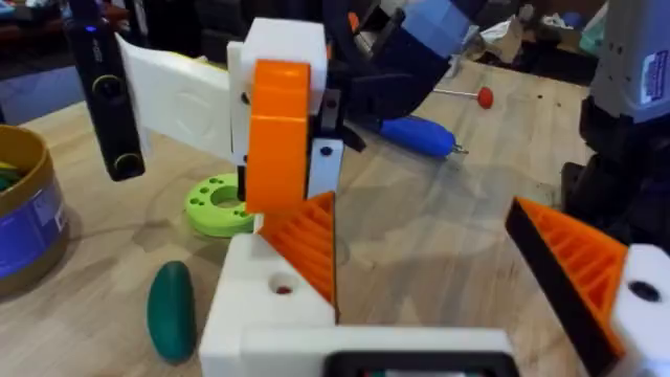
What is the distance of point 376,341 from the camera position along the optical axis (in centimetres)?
10.0

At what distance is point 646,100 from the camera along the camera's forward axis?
335 millimetres

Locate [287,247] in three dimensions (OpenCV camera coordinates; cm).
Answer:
(-1.9, 2.4, 16.5)

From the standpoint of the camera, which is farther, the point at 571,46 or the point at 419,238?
the point at 571,46

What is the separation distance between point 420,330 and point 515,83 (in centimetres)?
84.0

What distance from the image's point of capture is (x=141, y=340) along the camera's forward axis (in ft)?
0.973

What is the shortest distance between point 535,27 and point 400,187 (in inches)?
52.26

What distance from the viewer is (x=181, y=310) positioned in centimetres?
29.2

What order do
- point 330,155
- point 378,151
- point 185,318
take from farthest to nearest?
point 378,151, point 185,318, point 330,155

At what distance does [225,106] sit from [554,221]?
0.617ft

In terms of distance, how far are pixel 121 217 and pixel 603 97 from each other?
50.1 centimetres

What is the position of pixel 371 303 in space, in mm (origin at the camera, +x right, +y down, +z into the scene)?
(35, 99, 342)

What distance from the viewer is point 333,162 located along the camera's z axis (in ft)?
0.751

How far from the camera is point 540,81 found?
0.834 meters

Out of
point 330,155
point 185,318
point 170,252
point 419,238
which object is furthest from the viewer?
point 419,238

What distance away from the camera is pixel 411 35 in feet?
0.965

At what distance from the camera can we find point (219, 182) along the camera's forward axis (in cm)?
43.0

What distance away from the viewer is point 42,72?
4.224 ft

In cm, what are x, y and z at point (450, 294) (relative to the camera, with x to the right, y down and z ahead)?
(11.1, 9.6, 35.6)

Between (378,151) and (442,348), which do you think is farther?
(378,151)

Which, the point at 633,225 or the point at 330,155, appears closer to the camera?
the point at 330,155

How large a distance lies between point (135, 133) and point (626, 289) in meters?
0.298

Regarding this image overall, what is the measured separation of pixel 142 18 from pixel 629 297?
8.736ft
